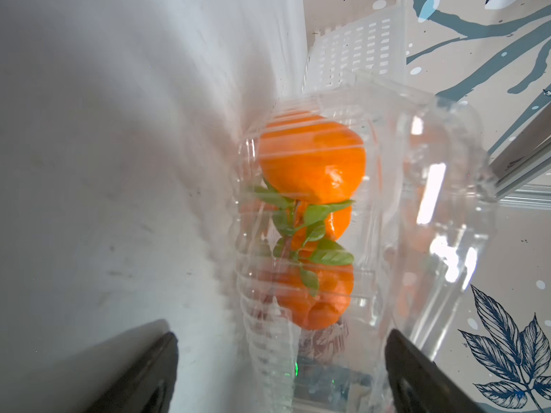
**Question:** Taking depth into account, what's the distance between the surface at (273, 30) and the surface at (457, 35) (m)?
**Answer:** Around 0.304 m.

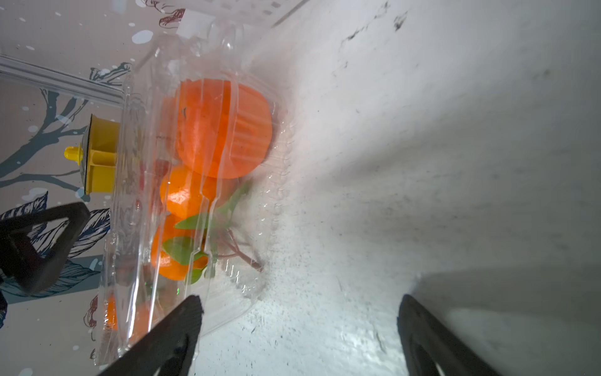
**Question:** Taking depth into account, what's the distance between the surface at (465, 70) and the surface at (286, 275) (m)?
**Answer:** Around 0.153 m.

